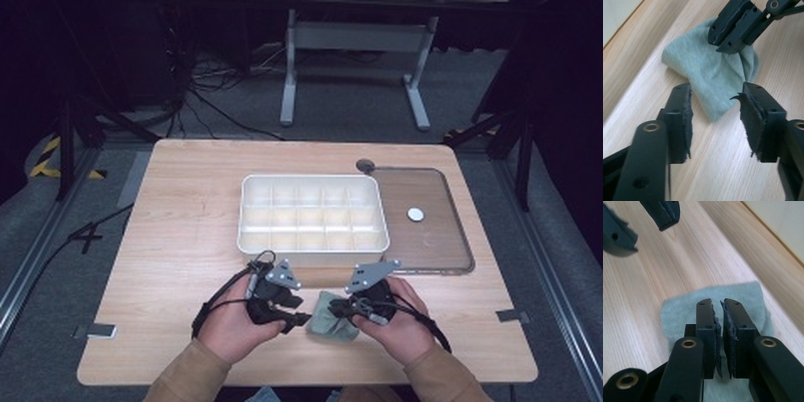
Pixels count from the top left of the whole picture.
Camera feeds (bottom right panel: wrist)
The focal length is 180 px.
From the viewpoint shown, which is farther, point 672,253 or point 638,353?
point 672,253

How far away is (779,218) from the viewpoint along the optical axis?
167 millimetres

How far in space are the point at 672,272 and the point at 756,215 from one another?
11.2 cm

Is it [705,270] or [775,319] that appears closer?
[775,319]

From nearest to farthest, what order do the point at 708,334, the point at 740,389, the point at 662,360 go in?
the point at 708,334
the point at 740,389
the point at 662,360

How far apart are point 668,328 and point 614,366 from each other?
54 millimetres

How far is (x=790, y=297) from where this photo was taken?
0.528 feet

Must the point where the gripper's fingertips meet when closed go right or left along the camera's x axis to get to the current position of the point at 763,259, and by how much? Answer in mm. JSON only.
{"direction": "right", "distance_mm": 51}

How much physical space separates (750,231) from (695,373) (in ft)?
0.590

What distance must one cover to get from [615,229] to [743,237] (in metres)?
0.144

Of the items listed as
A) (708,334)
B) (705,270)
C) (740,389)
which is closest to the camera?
(708,334)

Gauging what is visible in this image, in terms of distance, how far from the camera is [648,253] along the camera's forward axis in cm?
19.0

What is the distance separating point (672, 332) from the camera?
0.466ft

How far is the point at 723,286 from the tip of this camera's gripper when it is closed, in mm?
37

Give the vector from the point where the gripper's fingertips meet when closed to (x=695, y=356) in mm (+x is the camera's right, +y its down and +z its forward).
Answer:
(-11, 10, -57)

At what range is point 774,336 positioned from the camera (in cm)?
14.8

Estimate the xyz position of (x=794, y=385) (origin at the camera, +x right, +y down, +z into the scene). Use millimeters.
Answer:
(22, 20, 44)

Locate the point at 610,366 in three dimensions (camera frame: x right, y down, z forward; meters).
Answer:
(-0.075, 0.052, 0.146)

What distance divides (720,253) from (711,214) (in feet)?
0.182

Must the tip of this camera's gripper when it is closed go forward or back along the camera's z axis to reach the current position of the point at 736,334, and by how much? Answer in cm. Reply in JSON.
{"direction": "back", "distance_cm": 4.7}

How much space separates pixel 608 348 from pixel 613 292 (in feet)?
0.177

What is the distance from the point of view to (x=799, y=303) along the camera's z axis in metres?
0.158

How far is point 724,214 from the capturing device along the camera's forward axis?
0.675ft

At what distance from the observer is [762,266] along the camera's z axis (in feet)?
0.575

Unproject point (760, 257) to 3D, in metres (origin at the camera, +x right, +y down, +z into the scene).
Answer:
(0.056, -0.043, 0.180)

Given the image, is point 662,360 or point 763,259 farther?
point 763,259

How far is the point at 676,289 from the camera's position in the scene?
170 millimetres
